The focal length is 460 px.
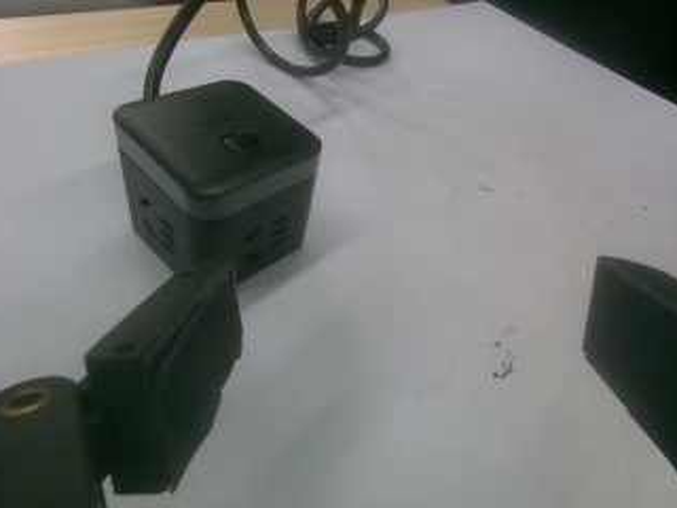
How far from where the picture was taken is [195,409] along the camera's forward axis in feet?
0.249

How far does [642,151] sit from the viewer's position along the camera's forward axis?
36.8cm

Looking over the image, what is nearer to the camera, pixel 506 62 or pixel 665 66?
pixel 506 62

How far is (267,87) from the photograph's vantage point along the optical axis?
311mm

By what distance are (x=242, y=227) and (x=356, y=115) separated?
16.9 cm

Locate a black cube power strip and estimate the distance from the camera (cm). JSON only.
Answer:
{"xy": [214, 176], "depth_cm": 15.5}

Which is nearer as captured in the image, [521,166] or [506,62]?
[521,166]

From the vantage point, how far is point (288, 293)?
200 millimetres

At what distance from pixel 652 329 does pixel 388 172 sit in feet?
0.690

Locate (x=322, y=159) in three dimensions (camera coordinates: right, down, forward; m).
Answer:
(-0.009, -0.055, 0.269)

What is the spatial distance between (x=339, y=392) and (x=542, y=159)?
24.2 cm

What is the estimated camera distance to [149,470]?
67 mm

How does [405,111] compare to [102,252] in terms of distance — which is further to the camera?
[405,111]

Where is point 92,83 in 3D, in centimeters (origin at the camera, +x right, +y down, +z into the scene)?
(-14.3, -9.9, 27.3)

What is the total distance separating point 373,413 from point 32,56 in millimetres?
324

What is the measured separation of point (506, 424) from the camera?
17.7 centimetres

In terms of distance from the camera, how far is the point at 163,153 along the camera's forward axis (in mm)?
158

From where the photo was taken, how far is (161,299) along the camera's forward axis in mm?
80
